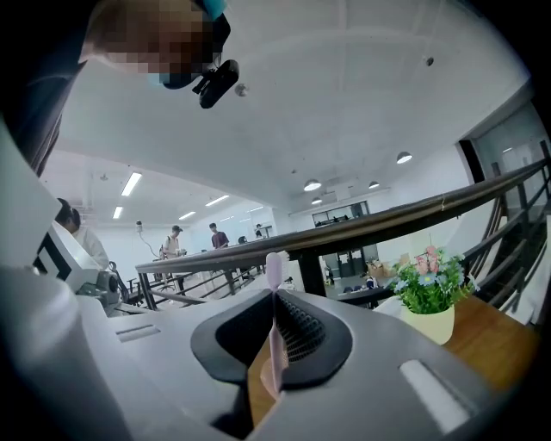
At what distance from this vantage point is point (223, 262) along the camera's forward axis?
442 millimetres

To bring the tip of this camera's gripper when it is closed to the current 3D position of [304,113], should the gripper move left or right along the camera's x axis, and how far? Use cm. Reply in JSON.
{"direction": "right", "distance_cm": 63.0}

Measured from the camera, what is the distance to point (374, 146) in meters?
3.594

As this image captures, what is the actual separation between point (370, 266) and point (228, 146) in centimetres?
741.9

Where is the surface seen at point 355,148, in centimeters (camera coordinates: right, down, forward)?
(272.8, -252.6, 370.8)

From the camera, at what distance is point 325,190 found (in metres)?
6.147

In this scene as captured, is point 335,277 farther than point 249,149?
Yes

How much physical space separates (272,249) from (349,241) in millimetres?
213

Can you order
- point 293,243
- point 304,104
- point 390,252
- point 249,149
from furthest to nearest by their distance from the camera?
point 390,252 > point 249,149 > point 304,104 > point 293,243

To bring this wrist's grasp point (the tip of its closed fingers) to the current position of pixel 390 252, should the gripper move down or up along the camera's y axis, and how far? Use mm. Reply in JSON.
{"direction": "down", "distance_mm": 1363}

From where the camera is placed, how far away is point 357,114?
7.877 ft

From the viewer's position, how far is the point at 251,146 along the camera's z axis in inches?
124.05

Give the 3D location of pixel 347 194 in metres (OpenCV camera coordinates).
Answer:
(3.307, -1.306, 5.558)

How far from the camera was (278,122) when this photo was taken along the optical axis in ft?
8.358

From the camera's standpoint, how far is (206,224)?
5931 millimetres

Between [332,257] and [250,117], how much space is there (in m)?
7.330

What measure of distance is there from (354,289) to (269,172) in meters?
5.430

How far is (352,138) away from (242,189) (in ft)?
11.854

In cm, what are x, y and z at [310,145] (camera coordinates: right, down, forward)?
(101.9, -228.6, 351.2)

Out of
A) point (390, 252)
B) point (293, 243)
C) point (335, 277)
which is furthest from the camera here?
point (335, 277)

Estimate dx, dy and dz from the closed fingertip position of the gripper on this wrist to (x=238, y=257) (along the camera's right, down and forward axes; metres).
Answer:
(-0.118, 0.063, 0.311)

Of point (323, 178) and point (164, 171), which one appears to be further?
point (323, 178)

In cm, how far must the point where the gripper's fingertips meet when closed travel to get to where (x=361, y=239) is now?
30.0

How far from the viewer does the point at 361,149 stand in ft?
12.312

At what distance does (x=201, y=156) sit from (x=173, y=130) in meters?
0.613

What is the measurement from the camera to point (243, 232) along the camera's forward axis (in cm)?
532.8

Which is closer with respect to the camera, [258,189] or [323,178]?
[258,189]
